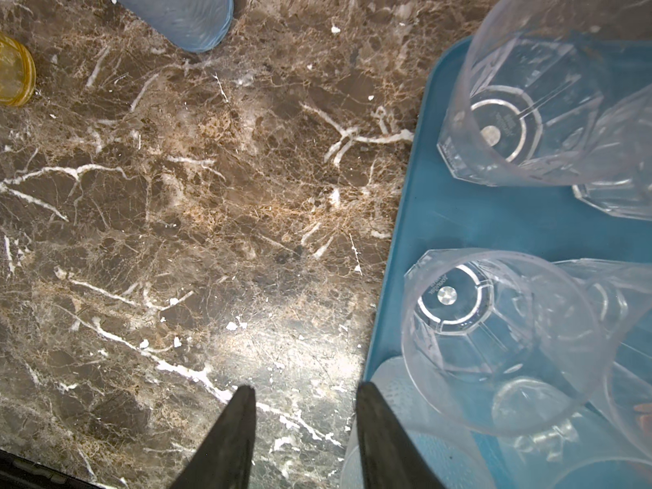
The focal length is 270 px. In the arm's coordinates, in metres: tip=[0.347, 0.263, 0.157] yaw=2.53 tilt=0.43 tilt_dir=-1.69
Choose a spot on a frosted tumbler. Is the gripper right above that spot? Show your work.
Frosted tumbler: pixel (569, 67)
Spot straight below the gripper: (342, 291)
Gap right in the picture ~ 0.125 m
Gap up in the picture ~ 0.135 m
Picture right, in the arm's axes = (cos(yaw), sin(yaw)) = (cos(2.53), sin(2.53)) = (-0.819, 0.574)
Picture up, in the arm's axes = (-sin(yaw), cos(yaw)) = (-0.574, -0.819)
Move = gap right * picture right + gap up * picture up = 0.125 * (-0.819, 0.574) + 0.135 * (-0.574, -0.819) = (-0.180, -0.039) m
New position = tip + move = (0.347, 0.263) + (-0.180, -0.039) = (0.167, 0.224) m
Distance to move = sqrt((-0.180)**2 + (-0.039)**2) = 0.184 m
Lined up (within 0.02 m)? 0.184 >= 0.02, so no
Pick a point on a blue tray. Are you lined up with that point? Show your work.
Blue tray: pixel (536, 221)
Spot straight below the gripper: (342, 291)
Gap right in the picture ~ 0.138 m
Gap up in the picture ~ 0.056 m
Picture right, in the arm's axes = (cos(yaw), sin(yaw)) = (cos(2.53), sin(2.53)) = (-0.819, 0.574)
Picture up, in the arm's axes = (-sin(yaw), cos(yaw)) = (-0.574, -0.819)
Move = gap right * picture right + gap up * picture up = 0.138 * (-0.819, 0.574) + 0.056 * (-0.574, -0.819) = (-0.145, 0.033) m
New position = tip + move = (0.347, 0.263) + (-0.145, 0.033) = (0.202, 0.296) m
Distance to move = sqrt((-0.145)**2 + 0.033**2) = 0.149 m
Lined up (within 0.02 m)? 0.149 >= 0.02, so no
